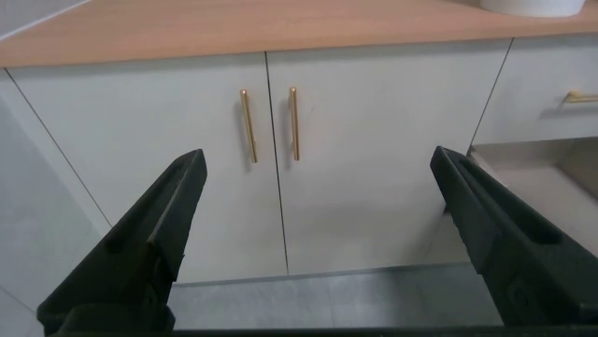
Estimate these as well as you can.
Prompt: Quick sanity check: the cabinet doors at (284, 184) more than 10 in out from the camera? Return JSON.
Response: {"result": true}

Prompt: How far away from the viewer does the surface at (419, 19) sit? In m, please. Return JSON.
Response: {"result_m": 0.515}

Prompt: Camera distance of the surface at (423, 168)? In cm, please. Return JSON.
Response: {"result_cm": 67.2}

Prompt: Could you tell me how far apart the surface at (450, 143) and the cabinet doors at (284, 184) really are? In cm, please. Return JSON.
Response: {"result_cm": 35.8}

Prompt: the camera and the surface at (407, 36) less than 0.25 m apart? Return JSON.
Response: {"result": false}

